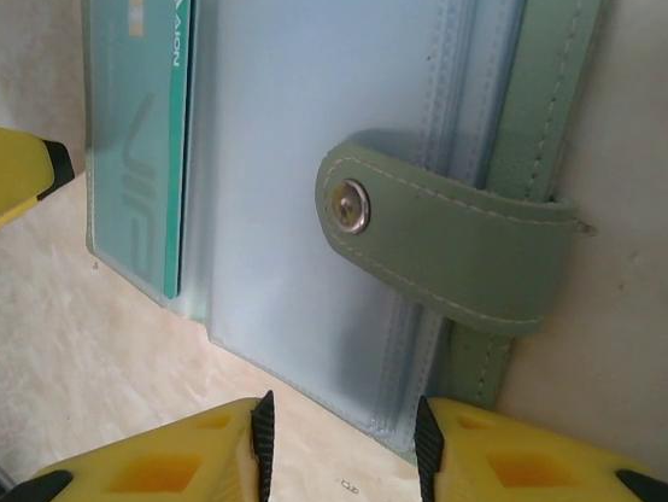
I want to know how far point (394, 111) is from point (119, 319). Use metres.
0.153
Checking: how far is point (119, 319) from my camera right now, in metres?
0.190
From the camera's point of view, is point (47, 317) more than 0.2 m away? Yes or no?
yes
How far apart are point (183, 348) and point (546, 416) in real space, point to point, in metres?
0.118
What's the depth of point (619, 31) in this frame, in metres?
0.067
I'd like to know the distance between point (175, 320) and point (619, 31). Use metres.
0.146
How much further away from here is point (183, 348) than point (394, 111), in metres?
0.079
